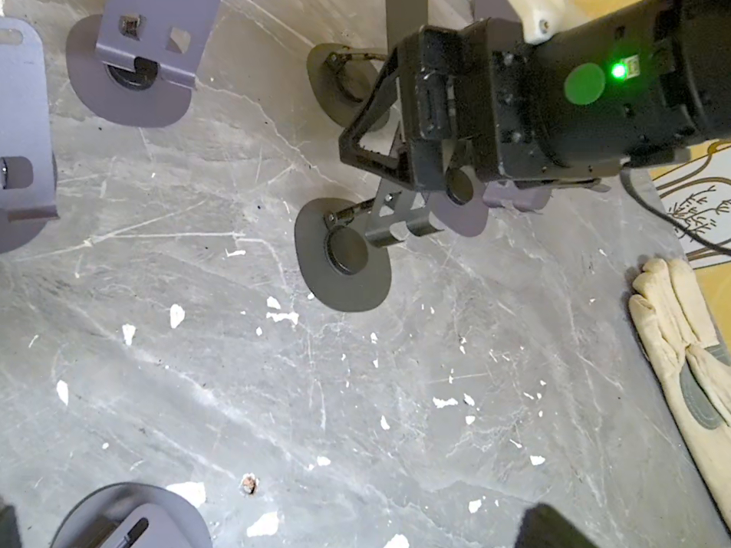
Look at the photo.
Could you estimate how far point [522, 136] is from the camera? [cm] 22.8 centimeters
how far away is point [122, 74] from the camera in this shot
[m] 0.300 meters
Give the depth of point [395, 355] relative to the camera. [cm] 38.1 centimeters
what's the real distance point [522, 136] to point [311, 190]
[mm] 183 millimeters
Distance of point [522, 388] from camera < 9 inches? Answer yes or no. no
